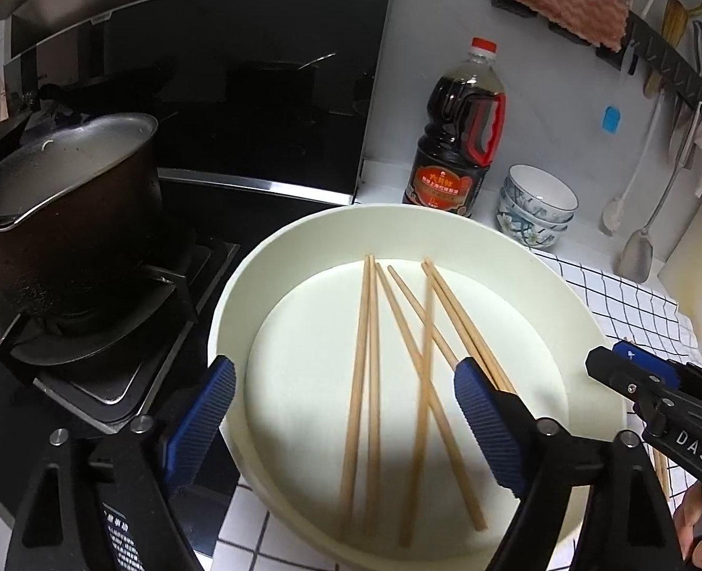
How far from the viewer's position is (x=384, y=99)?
16.08 inches

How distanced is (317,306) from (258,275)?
61 mm

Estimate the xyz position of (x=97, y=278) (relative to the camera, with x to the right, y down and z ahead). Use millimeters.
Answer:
(-172, -3, 166)

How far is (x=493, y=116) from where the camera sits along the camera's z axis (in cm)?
31.4

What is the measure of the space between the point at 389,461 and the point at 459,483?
49 millimetres

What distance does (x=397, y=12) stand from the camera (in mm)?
314

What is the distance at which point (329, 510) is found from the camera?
147mm

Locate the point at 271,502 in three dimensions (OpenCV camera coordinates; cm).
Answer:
(-3.0, 8.5, 10.1)

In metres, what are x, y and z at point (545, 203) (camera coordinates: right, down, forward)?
(0.250, -0.103, 0.347)

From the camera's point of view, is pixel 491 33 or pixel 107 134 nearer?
pixel 107 134

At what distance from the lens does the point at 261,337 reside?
0.735 feet

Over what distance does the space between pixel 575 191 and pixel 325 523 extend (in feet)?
1.906

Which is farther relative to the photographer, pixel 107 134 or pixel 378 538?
pixel 107 134

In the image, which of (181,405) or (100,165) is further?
(100,165)

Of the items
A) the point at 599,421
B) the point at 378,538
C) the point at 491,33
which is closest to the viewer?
the point at 378,538

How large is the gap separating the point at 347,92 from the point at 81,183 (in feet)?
1.022

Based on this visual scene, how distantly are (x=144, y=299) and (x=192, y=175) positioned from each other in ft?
1.011

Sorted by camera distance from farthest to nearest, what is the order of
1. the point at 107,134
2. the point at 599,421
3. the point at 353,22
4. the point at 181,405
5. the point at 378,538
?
the point at 353,22 → the point at 107,134 → the point at 599,421 → the point at 378,538 → the point at 181,405

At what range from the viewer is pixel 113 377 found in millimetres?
190

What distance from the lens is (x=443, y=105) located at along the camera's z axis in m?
0.319

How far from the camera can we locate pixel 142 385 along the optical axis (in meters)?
0.195

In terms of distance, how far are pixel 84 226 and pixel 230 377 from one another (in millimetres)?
137

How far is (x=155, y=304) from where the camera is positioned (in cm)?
20.1
